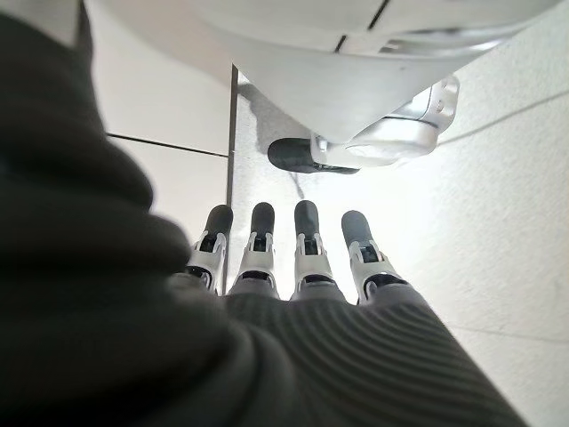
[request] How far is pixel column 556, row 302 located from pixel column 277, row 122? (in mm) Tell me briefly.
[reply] Measured in 3D, the distance from pixel column 556, row 302 to pixel column 277, row 122 is 592 mm.
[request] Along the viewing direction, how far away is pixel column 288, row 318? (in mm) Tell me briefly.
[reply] From the viewpoint of this photo, pixel column 288, row 318 is 65 mm away.
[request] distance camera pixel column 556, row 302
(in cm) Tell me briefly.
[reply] Along the camera's viewing axis, pixel column 556, row 302 is 44.7 cm out.
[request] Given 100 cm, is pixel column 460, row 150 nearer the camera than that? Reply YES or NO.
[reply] YES.
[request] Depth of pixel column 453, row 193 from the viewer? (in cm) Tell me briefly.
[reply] Pixel column 453, row 193 lies at roughly 46.5 cm from the camera.
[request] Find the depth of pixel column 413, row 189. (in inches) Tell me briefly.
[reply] The camera sees pixel column 413, row 189 at a depth of 18.9 in.
